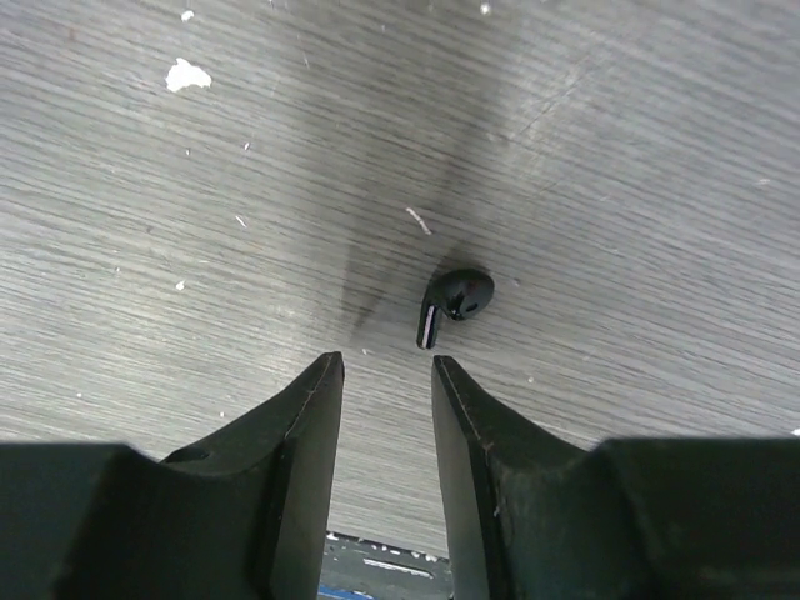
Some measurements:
**aligned with the small black earbud within 20 mm?**
no

**After going 20 mm forward, am I still short of the small black earbud?**
no

